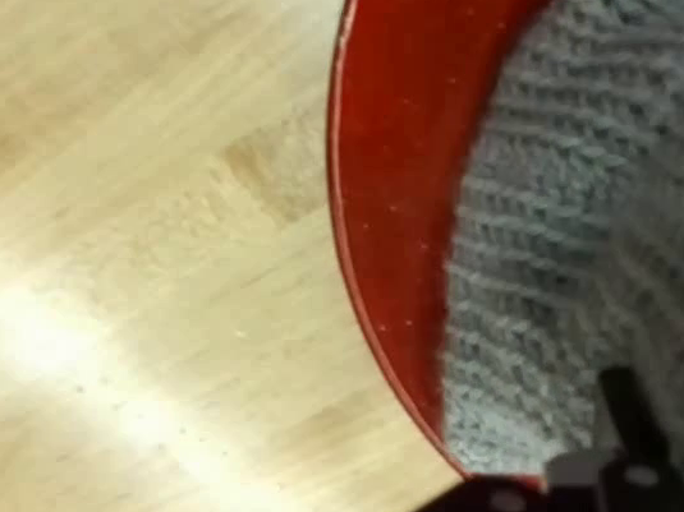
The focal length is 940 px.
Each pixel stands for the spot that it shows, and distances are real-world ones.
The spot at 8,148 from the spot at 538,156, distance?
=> 5.8 inches
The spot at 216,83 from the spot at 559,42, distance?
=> 3.6 inches
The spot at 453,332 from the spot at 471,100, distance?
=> 2.3 inches
